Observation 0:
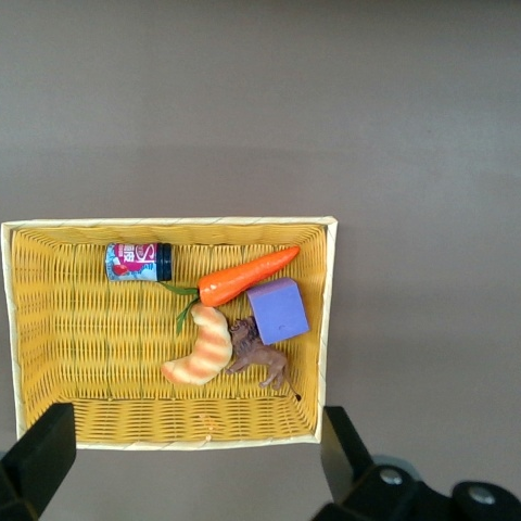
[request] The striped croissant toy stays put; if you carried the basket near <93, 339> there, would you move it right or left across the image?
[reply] right
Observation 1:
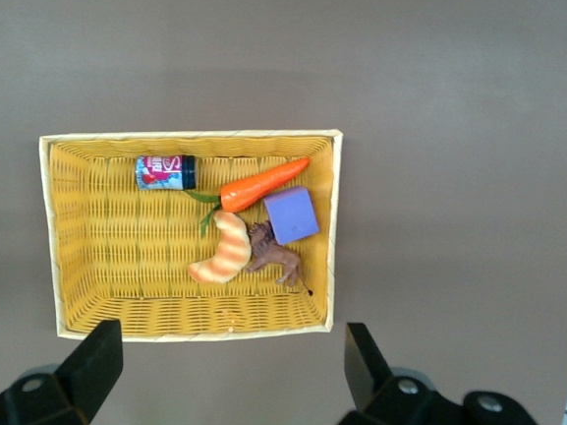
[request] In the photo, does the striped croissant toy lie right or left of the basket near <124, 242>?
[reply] right
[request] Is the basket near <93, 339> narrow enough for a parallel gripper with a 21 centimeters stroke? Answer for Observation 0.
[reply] nope
